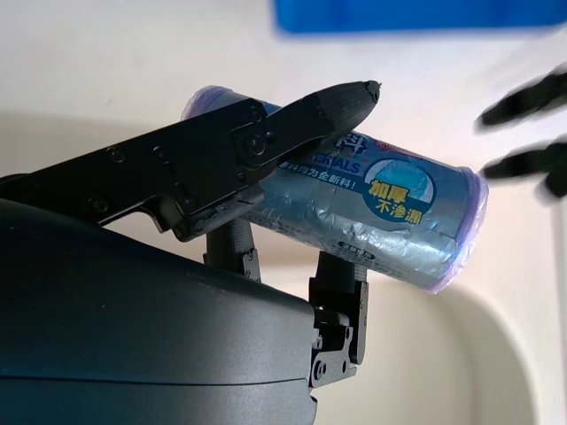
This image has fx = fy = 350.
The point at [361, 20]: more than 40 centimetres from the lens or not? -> No
